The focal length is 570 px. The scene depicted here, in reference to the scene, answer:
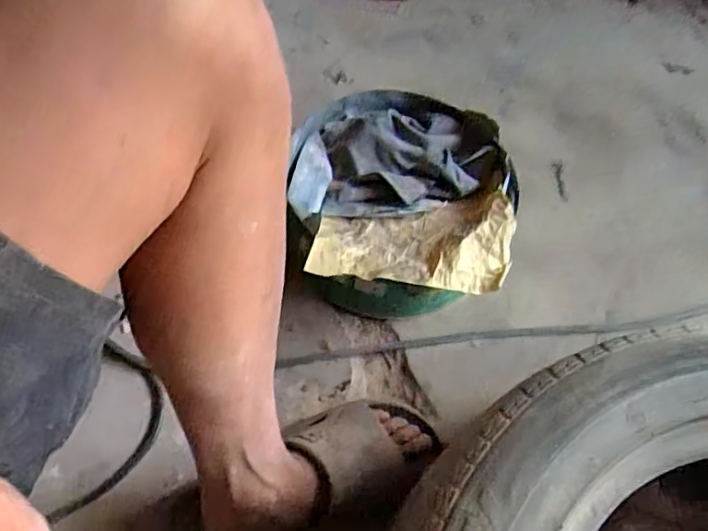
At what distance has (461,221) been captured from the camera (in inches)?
24.22

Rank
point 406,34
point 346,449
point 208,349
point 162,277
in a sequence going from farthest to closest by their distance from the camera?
point 406,34, point 346,449, point 208,349, point 162,277

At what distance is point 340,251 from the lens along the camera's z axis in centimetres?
57.7

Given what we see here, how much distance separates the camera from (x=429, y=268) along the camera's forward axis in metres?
0.55

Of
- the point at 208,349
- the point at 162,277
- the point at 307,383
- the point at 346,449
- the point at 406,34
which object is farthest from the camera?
the point at 406,34

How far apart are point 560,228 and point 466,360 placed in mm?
237

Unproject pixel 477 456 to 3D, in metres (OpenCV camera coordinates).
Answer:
(0.085, 0.133, 0.393)

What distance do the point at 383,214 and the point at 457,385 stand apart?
0.21 metres

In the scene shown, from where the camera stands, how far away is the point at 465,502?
0.37m

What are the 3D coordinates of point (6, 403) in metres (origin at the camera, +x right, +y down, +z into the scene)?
(-0.158, 0.063, 0.258)

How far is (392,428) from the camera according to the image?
563 mm

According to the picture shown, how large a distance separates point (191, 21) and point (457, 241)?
0.38m

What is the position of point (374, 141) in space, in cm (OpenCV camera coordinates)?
(2.5, -14.9, 68.2)

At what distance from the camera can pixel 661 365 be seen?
425mm

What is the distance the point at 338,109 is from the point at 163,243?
1.418 feet

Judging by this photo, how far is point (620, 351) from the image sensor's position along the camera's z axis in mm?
436

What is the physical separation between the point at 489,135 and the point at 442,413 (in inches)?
12.55

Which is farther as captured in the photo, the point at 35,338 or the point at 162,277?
the point at 162,277

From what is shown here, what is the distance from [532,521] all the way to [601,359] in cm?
13.8

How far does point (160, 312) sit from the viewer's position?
0.34 meters

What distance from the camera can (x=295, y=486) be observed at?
0.46 meters

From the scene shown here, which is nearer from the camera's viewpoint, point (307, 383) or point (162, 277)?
point (162, 277)
